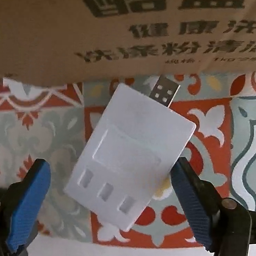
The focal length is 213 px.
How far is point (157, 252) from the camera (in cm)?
11.8
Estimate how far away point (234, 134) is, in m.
0.11
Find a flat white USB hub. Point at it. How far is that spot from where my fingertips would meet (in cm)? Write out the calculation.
Where the fingertips would meet: at (111, 164), depth ≈ 12.9 cm
Flat white USB hub: at (131, 157), depth ≈ 11.1 cm
Forward = object depth - fingertip depth = 11.1 - 12.9 = -1.8 cm
Right of the fingertips ≈ 1.0 cm
Down from the fingertips ≈ -0.9 cm
Total distance = √(forward² + right² + down²) = √((-1.8)² + 1.0² + (-0.9)²) = 2.2 cm
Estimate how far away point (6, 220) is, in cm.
6.7
